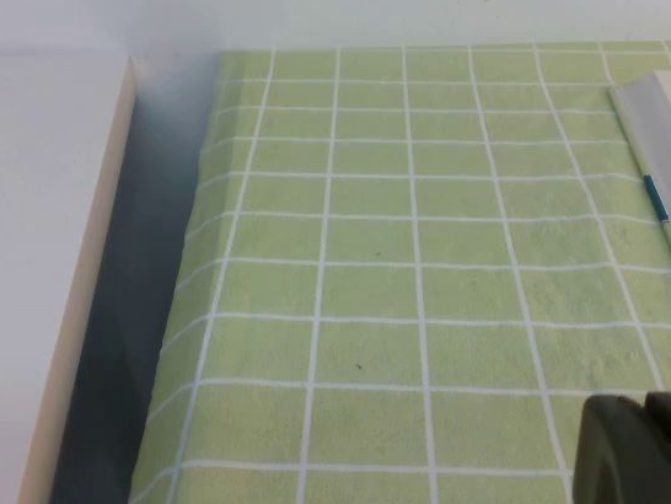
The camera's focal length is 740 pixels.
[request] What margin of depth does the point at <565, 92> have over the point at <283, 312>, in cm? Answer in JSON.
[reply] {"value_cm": 15.8}
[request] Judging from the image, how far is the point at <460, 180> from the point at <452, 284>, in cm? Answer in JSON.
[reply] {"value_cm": 9.2}
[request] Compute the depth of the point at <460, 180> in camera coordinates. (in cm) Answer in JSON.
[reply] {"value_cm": 44.0}
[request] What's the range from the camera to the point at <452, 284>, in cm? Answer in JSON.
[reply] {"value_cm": 37.2}
